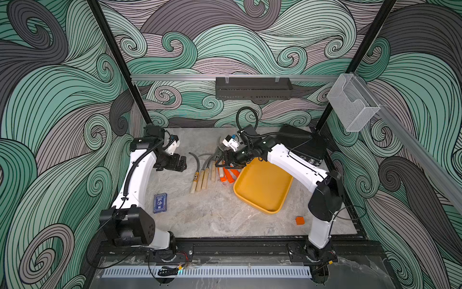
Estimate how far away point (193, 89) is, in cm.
105.5
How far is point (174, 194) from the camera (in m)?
0.93
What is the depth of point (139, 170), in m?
0.48
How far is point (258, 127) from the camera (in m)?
1.27
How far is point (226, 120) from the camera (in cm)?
122.7
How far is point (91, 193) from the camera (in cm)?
73.2
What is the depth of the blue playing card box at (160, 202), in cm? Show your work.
Edges: (160, 193), (160, 212)
Actual size ≈ 9.4 cm
Apparent size = 212 − 193 = 19 px
Focal length ≈ 170 px
Distance from the camera = focal length × actual size / apparent size = 170 × 9.4 / 19 = 84.1 cm
